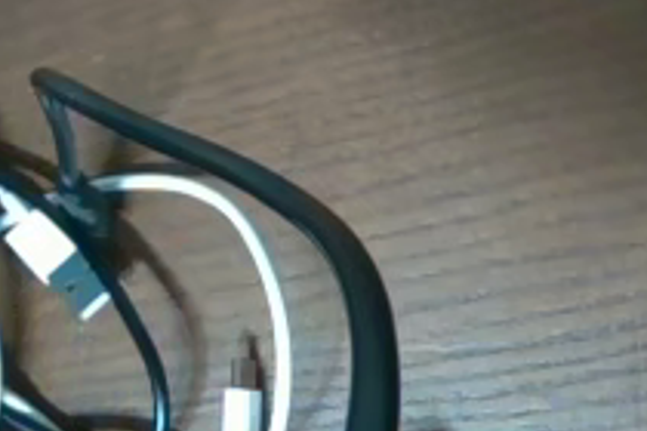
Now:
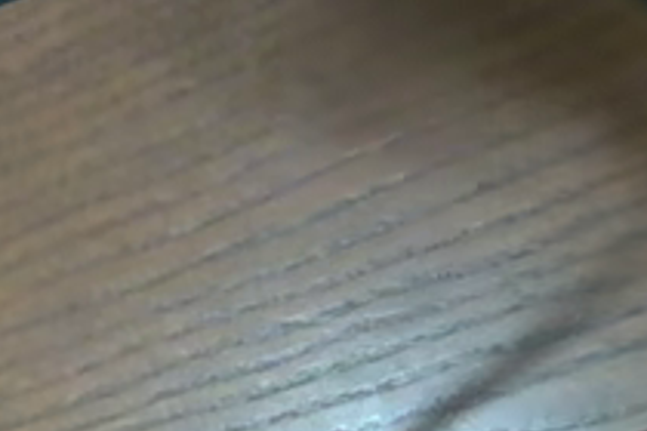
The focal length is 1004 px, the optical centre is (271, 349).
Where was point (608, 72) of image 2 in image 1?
out of view
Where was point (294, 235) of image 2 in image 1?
out of view
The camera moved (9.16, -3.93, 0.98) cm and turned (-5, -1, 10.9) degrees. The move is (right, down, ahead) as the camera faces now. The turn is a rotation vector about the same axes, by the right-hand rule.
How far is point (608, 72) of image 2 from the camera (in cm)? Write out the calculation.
Same point in image 1: out of view, so can't triangulate
Estimated depth ≈ 14.9 cm
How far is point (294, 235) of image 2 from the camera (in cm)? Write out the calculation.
Same point in image 1: out of view, so can't triangulate
Estimated depth ≈ 16.8 cm
